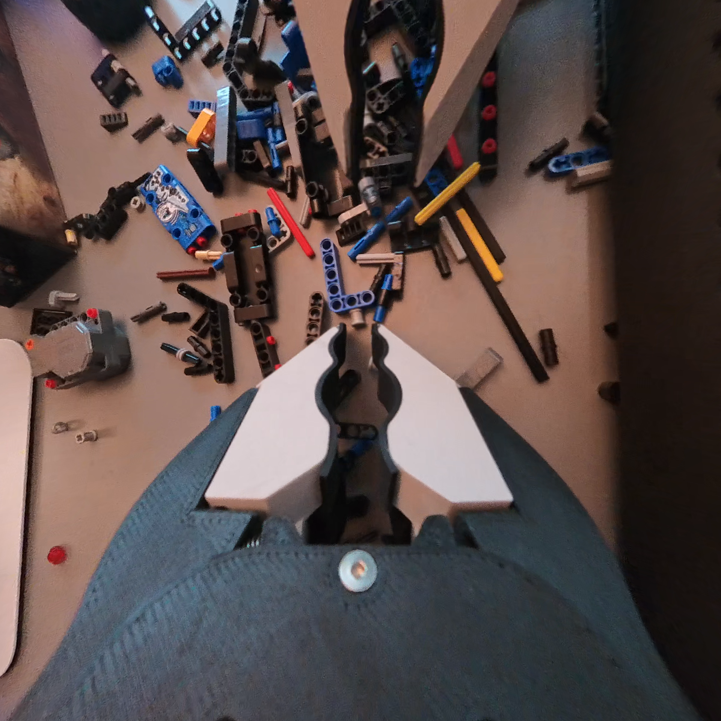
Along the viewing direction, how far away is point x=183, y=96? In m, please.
0.193 m
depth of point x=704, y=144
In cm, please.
10.6 cm
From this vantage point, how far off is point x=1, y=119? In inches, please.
7.8 in
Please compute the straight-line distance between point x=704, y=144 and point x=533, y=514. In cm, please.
14.4 cm
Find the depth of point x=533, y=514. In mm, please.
61 mm
